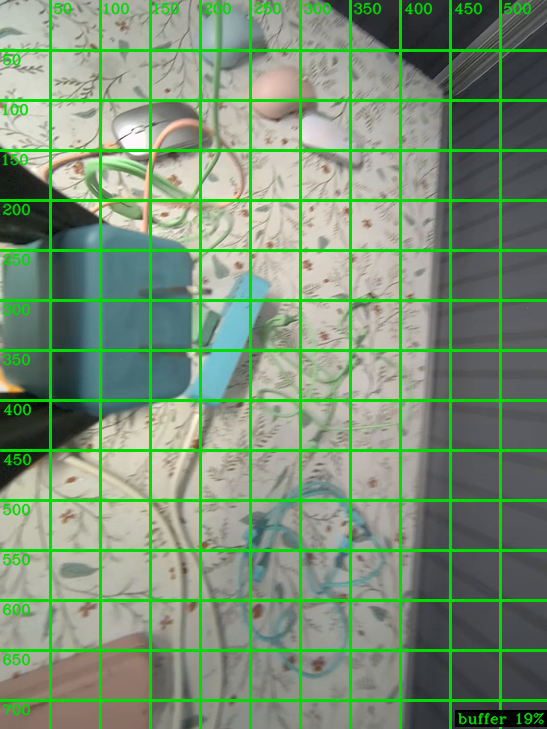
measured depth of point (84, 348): 2.6in.
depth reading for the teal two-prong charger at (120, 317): 2.7in.
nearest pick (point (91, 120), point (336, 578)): Point (91, 120).
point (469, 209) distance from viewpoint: 21.1in.
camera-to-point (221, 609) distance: 15.2in.
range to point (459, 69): 22.3in.
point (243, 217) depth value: 15.8in.
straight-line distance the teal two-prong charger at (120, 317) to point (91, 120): 16.5in.
